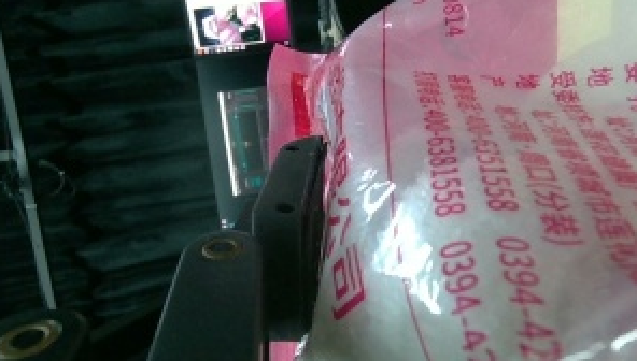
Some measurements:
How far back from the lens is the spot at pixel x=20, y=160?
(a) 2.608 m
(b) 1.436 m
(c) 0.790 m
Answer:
a
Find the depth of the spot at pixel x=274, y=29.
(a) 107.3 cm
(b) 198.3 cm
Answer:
b
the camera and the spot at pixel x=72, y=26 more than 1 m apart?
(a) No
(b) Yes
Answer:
b
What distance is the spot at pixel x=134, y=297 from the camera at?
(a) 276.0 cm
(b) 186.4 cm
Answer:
a
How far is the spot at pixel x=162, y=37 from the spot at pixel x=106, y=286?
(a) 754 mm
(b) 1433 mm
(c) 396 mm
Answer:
b
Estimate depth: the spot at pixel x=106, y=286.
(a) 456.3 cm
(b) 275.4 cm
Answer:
b
